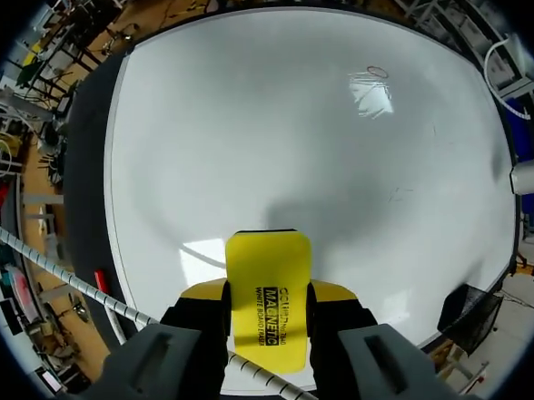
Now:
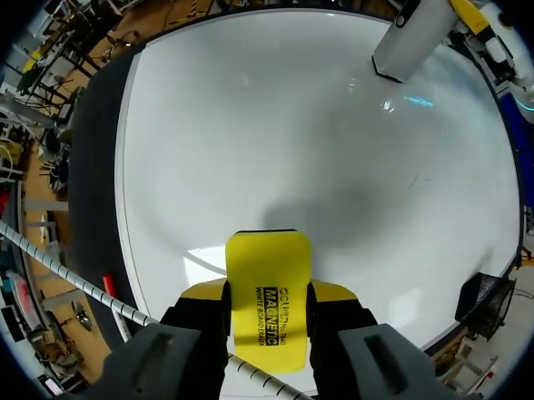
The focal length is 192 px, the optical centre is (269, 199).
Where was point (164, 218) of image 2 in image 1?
[148, 217]
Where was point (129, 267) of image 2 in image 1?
[117, 264]
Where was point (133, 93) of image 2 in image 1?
[120, 95]
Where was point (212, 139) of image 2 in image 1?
[191, 140]
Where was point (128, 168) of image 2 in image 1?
[116, 169]
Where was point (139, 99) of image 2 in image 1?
[126, 100]
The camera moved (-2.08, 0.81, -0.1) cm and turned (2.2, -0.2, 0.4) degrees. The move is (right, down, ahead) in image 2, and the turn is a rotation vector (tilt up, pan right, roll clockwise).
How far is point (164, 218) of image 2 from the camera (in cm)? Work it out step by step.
Same point in image 1: (148, 217)
Lens distortion: too large to triangulate
Depth ≈ 17.5 cm
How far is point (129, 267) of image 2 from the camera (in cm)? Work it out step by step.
Same point in image 1: (117, 264)
Lens distortion: too large to triangulate
Depth ≈ 17.3 cm
